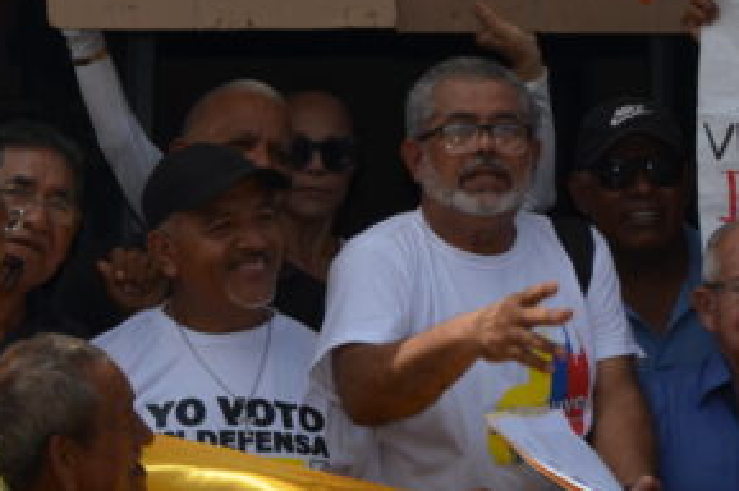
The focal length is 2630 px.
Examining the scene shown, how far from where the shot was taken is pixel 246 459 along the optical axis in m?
5.28

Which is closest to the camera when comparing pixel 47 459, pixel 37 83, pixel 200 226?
pixel 47 459

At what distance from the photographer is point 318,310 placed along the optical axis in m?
6.11

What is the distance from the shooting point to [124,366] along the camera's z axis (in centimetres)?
561

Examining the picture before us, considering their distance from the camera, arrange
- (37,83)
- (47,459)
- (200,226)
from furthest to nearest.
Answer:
(37,83) → (200,226) → (47,459)

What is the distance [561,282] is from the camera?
5.57 m

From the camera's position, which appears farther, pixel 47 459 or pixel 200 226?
pixel 200 226

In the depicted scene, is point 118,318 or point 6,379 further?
point 118,318

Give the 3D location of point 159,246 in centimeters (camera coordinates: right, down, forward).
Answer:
(-45, 0, 576)

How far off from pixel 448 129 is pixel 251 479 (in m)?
0.89

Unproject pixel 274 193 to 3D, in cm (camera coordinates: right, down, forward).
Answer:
(-21, -12, 587)

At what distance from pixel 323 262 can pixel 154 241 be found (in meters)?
0.77

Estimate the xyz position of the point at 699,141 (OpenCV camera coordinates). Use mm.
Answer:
(776, -243, 6164)

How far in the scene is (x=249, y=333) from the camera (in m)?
5.70

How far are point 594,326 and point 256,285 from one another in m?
0.73

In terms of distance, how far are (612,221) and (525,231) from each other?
1.77 feet

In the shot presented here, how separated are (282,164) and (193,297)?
63 centimetres

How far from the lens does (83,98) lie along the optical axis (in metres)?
7.01

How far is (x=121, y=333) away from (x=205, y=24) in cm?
119

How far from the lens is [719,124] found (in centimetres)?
618

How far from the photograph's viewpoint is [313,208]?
641 centimetres

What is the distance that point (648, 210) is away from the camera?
6.16 meters
